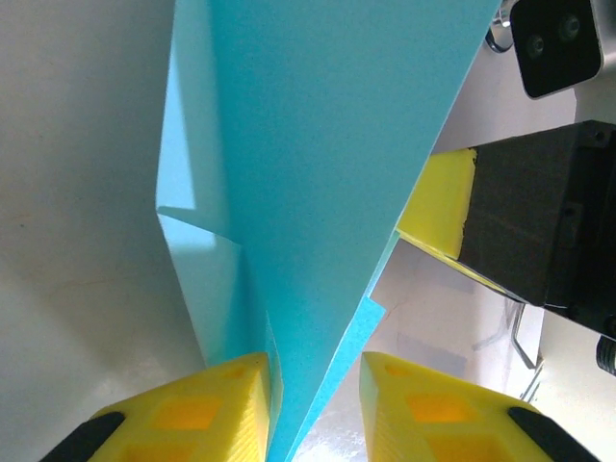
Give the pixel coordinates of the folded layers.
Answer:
[318, 145]

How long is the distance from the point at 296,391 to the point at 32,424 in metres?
0.06

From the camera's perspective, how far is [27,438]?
3.23 inches

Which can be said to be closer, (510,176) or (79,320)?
(79,320)

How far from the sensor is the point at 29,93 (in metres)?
0.07

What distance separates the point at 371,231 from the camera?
86 millimetres

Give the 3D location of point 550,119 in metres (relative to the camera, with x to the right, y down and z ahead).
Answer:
(0.255, -0.117, 0.395)

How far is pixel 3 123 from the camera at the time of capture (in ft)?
0.23

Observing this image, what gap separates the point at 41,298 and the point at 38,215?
0.02 metres

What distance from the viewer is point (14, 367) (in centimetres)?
7.8

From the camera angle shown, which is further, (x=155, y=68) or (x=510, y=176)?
(x=510, y=176)

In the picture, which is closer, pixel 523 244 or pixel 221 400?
pixel 221 400

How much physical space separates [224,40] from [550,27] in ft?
0.43

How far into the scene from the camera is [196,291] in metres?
0.11

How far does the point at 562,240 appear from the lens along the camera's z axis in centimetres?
11.6

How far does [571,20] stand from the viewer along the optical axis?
0.456ft

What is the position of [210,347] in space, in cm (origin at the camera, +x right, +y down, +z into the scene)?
(-2.9, 3.4, 11.1)
